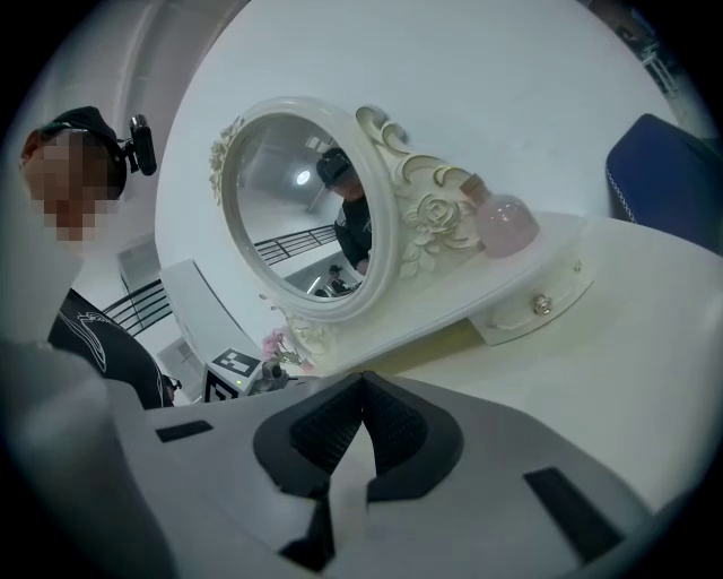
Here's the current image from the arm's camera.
Input: The spot at [449, 182] — depth? Answer in cm. Tell me briefly.
Output: Somewhere near 22.6 cm.
Input: Estimate depth: the spot at [351, 334]. Answer in cm. Tell me briefly.
Output: The depth is 46.6 cm.
Input: what is distance of the spot at [377, 161] to the camera
Answer in cm. Tell me briefly.
Output: I'd estimate 25.3 cm.
